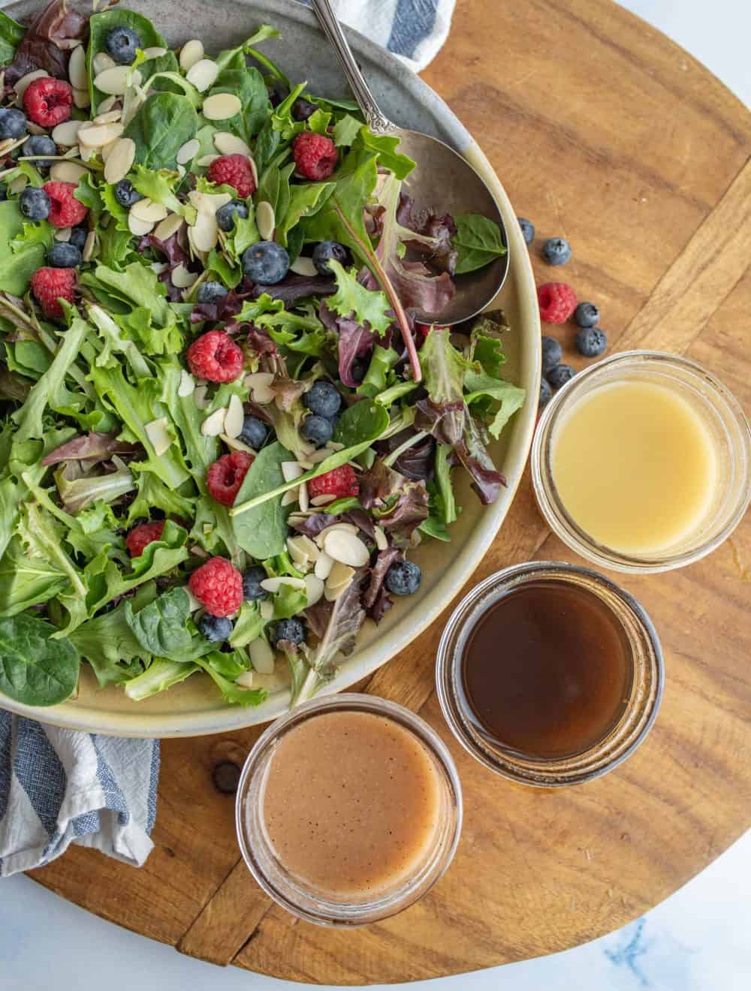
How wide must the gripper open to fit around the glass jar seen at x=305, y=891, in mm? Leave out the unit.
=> 81
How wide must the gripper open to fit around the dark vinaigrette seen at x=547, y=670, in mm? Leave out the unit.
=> 62
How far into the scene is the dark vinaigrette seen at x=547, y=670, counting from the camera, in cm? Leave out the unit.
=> 51.6
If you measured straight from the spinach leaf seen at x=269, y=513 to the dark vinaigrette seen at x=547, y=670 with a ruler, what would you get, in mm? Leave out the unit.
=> 128
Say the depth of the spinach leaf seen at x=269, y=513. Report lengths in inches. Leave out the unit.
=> 18.0
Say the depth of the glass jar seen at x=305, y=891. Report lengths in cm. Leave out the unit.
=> 50.2
